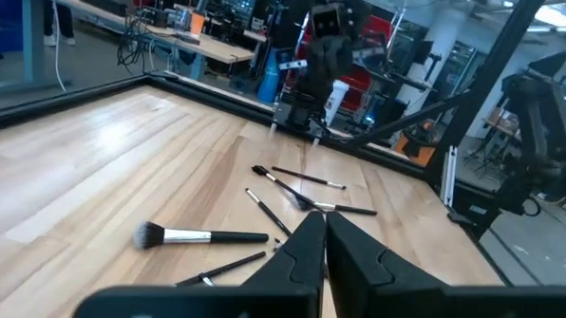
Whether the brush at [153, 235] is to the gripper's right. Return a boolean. False
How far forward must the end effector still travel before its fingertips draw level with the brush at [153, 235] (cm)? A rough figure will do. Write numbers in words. Sixteen centimetres.
